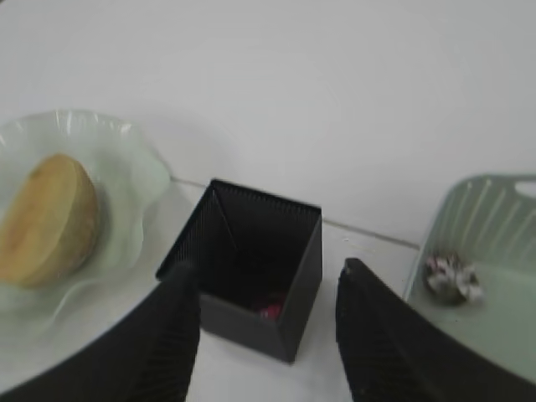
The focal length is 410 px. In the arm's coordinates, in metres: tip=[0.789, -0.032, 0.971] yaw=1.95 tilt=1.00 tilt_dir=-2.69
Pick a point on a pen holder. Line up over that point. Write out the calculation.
Pen holder: at (296, 285)
Where the gripper would land: (290, 372)
Error right in the image ~ 0.008 m
Error up in the image ~ 0.029 m
Image right, in the arm's axes = (cos(yaw), sin(yaw)) = (cos(1.95), sin(1.95)) = (-0.370, 0.929)
Image up, in the arm's axes = (-sin(yaw), cos(yaw)) = (-0.929, -0.370)
Move = error right * image right + error up * image up = 0.008 * (-0.370, 0.929) + 0.029 * (-0.929, -0.370) = (-0.030, -0.003) m
Goal = tip + move = (0.789, -0.032) + (-0.030, -0.003) = (0.759, -0.035) m
Length of the move = sqrt((-0.030)**2 + (-0.003)**2) = 0.030 m
Already lined up (within 0.02 m)? 0.030 >= 0.02, so no
